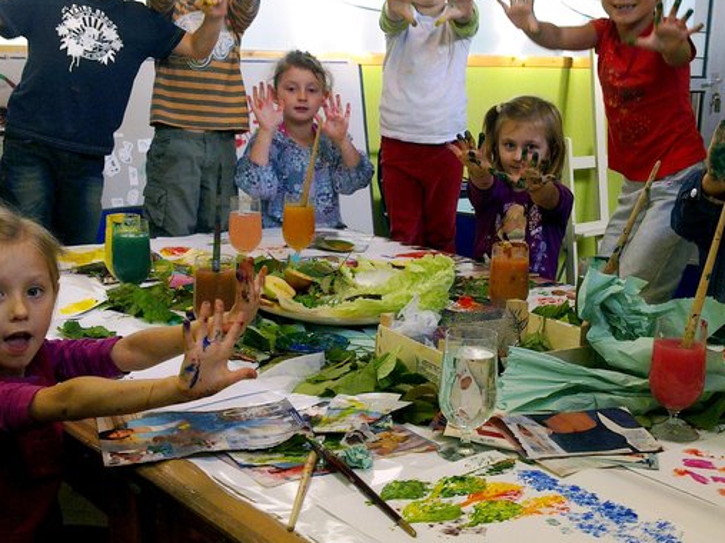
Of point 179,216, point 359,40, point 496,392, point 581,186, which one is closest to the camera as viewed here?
point 496,392

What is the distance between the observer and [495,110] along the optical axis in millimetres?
3201

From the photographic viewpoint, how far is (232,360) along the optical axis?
6.05 feet

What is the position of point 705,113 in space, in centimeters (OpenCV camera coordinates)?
(208, -96, 622)

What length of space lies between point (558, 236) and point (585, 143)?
9.71 ft

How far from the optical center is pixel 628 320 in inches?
68.2

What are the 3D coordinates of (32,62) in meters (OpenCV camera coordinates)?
(-1.09, -0.69, 3.47)

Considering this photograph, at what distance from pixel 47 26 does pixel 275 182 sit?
0.89 meters

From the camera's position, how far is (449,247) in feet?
13.5

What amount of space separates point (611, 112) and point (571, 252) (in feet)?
4.26

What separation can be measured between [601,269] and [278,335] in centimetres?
61

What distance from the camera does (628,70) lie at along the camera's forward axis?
332cm

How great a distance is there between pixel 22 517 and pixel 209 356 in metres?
0.46

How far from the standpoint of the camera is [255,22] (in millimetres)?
4539

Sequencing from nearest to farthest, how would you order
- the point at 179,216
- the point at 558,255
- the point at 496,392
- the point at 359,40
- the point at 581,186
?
the point at 496,392, the point at 558,255, the point at 179,216, the point at 359,40, the point at 581,186

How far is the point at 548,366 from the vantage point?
1.64 meters

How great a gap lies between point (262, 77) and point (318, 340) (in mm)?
2749

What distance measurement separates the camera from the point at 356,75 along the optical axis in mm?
4838

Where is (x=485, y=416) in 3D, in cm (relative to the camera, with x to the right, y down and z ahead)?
(18, 21, 148)

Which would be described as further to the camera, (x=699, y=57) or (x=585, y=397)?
(x=699, y=57)

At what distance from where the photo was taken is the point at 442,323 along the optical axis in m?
1.99

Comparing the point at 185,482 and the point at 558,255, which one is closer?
the point at 185,482

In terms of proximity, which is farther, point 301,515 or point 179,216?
point 179,216
